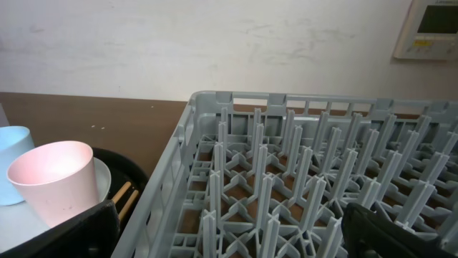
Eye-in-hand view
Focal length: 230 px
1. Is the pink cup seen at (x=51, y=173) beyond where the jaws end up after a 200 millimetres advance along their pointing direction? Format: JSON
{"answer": false}
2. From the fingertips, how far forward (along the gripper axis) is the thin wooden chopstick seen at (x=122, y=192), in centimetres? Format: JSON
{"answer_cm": 18.7}
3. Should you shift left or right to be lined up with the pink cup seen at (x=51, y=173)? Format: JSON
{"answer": "left"}
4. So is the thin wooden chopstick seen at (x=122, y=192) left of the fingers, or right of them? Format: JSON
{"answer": "left"}
